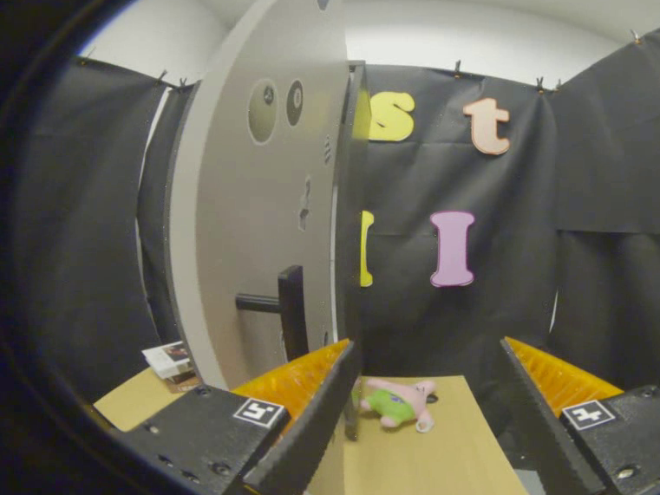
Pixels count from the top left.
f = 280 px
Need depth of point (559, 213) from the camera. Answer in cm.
78.1 cm

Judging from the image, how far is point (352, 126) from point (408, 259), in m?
0.663 m

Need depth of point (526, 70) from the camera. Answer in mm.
794 mm

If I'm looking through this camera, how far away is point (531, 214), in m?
0.835 m

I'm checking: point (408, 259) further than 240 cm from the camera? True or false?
false

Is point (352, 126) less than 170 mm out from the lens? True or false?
false

